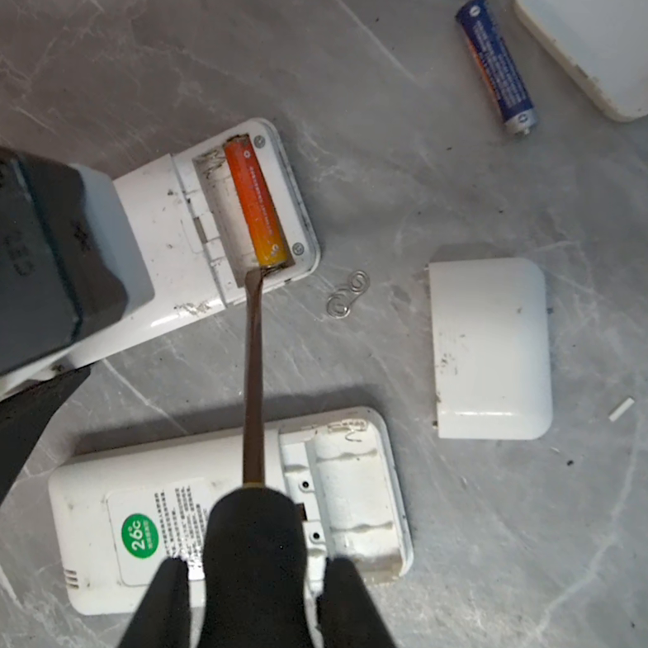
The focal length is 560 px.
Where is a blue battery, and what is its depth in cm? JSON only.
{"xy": [475, 17], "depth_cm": 17.7}
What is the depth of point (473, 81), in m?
0.186
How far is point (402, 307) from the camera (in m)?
0.192
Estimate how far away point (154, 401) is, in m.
0.218
